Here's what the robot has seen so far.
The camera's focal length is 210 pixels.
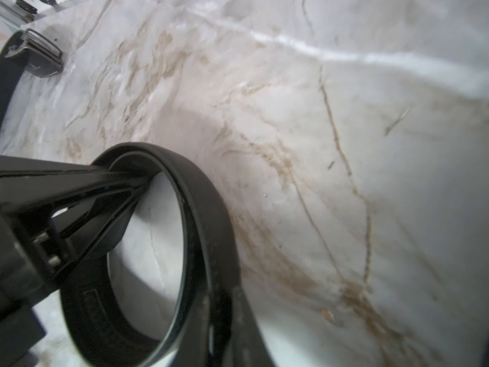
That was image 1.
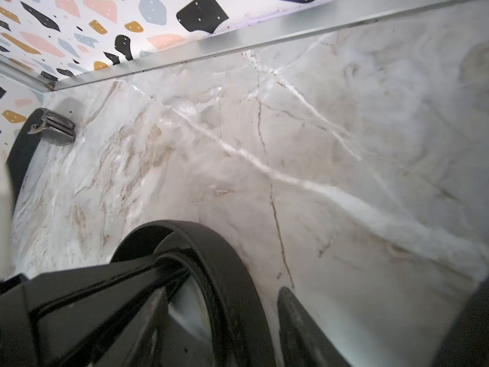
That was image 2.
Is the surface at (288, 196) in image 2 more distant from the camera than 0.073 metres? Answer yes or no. Yes
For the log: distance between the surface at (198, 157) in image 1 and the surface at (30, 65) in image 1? Roughly 0.310 metres
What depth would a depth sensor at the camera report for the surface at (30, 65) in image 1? Roughly 0.247 metres
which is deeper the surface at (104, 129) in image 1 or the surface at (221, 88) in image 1 The surface at (104, 129) in image 1
